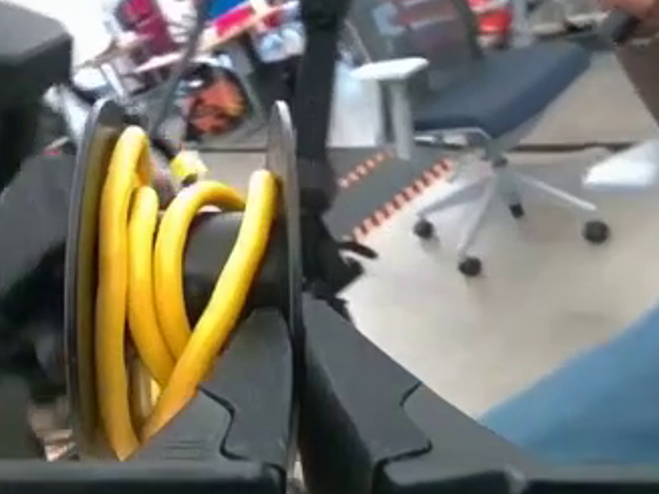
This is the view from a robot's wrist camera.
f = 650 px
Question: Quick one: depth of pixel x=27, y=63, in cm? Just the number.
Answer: 21.6

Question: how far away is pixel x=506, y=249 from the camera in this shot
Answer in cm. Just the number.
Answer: 216.2

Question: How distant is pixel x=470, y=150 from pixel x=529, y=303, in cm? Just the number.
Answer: 47.3

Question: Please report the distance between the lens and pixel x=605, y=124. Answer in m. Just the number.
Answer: 2.621

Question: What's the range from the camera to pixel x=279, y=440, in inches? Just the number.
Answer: 2.5

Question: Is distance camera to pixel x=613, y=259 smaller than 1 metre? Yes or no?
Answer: no

